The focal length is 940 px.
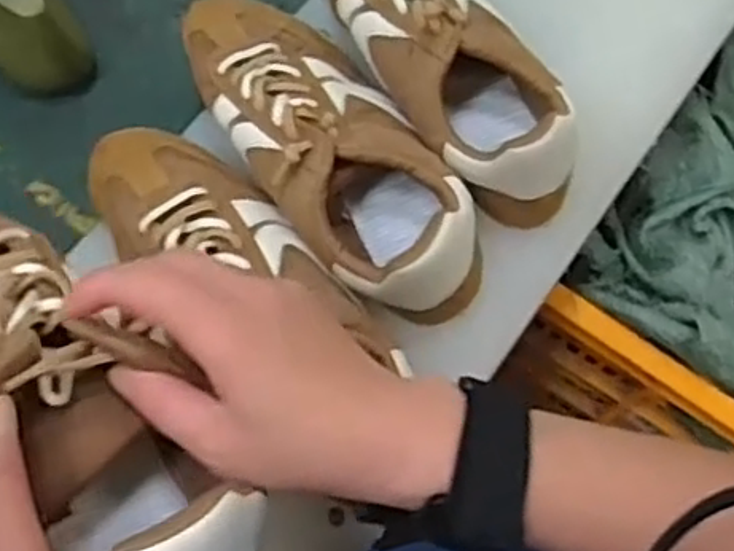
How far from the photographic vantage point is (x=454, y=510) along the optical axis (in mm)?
339

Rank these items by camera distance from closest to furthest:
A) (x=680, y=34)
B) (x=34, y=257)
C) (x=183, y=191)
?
(x=34, y=257), (x=183, y=191), (x=680, y=34)

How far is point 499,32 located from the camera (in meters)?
0.56

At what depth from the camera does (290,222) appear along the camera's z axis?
0.53 metres

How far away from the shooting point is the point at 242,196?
535 mm

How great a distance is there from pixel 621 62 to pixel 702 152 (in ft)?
0.41

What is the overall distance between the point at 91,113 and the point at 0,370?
34.5 cm

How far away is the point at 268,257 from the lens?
0.51 m

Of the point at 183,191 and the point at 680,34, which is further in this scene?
the point at 680,34

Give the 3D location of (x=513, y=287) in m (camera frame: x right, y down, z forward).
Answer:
(0.089, 0.006, 0.578)

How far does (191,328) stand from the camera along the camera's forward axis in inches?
13.08

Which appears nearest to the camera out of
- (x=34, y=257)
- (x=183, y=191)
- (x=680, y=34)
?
(x=34, y=257)

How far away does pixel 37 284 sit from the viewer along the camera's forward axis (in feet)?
1.26

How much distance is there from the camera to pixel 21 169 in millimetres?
632

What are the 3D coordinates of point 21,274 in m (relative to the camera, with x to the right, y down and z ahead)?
(-0.140, -0.001, 0.386)

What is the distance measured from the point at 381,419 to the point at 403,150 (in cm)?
22.4

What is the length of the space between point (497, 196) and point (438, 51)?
0.299 ft

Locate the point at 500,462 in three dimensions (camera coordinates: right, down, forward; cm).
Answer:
(4.7, 6.4, 33.9)

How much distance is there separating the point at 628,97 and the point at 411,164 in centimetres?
19.2

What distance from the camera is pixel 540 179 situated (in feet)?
1.72

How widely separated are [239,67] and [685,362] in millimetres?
363
